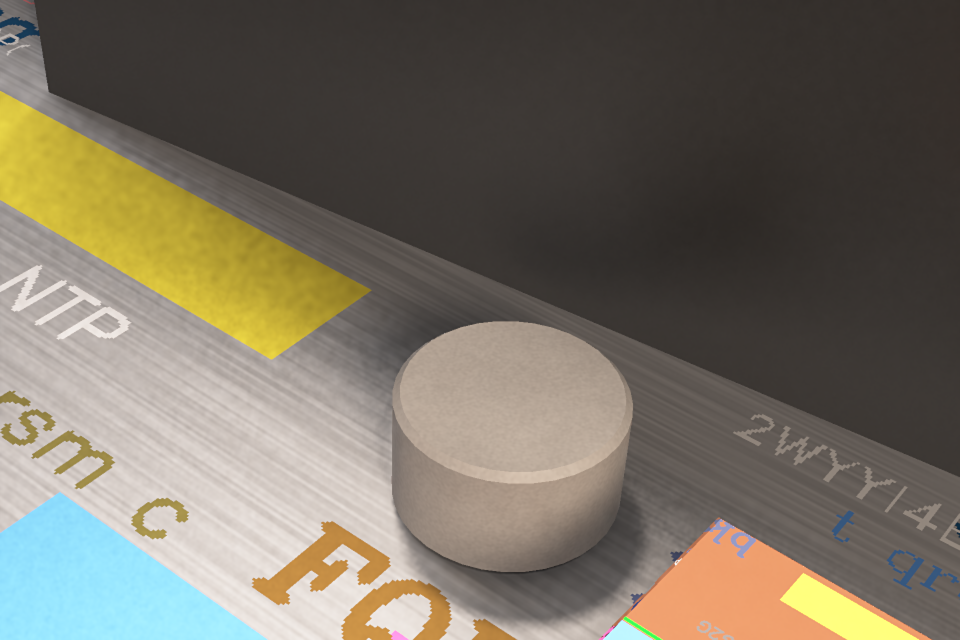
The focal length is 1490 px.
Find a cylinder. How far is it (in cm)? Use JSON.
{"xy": [509, 445], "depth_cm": 25.0}
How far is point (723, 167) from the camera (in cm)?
27.7
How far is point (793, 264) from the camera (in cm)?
28.0
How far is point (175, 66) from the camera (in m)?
0.348
